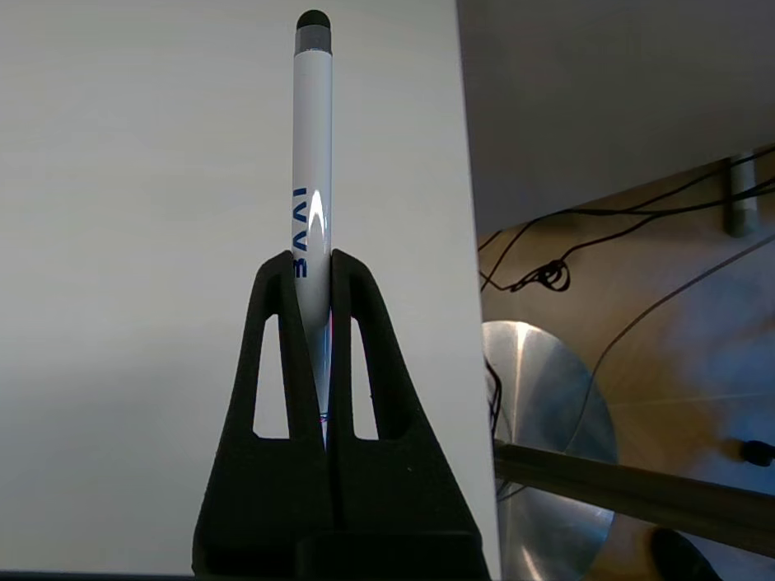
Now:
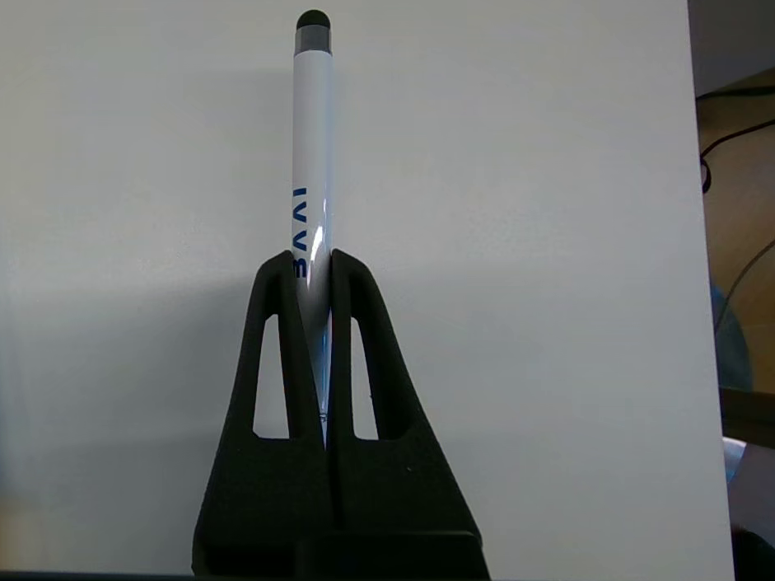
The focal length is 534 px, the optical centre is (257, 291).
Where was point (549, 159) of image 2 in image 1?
[407, 272]
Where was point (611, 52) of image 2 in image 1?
[456, 193]
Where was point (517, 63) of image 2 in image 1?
[385, 196]
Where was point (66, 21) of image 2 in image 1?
[24, 137]
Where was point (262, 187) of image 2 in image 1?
[175, 282]
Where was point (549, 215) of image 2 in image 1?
[406, 316]
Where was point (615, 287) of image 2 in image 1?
[455, 376]
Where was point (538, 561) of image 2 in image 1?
out of view
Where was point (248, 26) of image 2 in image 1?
[174, 153]
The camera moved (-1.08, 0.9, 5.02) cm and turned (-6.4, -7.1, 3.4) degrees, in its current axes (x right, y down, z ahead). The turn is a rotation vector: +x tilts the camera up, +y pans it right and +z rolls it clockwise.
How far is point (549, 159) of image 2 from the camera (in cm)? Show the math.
Same point in image 1: (407, 272)
Lens distortion: small
Corrected for the turn = (407, 272) rotated by (6.4, 7.1, -3.4) degrees = (480, 198)
Shift in x = 480 − 549 = -69 px
Pixels from centre = 480 − 257 = 223 px
Depth = (focal length × move right − pixels from centre × move ahead) ÷ shift = (534 × (-1.08) − 223 × 5.02) ÷ (-69) = (-576.72 − 1119.46) ÷ (-69) = -1696.18 ÷ (-69) = 24.6 cm
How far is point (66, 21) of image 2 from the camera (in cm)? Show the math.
Same point in image 1: (24, 137)
Lens distortion: small
Corrected for the turn = (24, 137) rotated by (6.4, 7.1, -3.4) degrees = (82, 91)
Shift in y = 91 − 21 = 70 px
Pixels from centre = 91 − 291 = -200 px
Depth = (focal length × move down − pixels from centre × move ahead) ÷ shift = (534 × 0.9 − (-200) × 5.02) ÷ 70 = (480.6 − (-1004)) ÷ 70 = 1484.6 ÷ 70 = 21.2 cm
